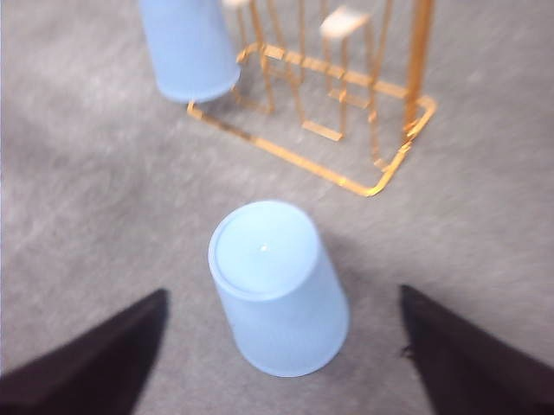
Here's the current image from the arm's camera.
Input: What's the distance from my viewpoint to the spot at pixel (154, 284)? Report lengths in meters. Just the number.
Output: 0.311
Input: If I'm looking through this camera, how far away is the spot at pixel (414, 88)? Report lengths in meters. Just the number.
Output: 0.298
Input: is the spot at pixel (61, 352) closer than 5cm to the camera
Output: nope
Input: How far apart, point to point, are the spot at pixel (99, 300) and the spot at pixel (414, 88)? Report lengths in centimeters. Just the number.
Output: 29.4
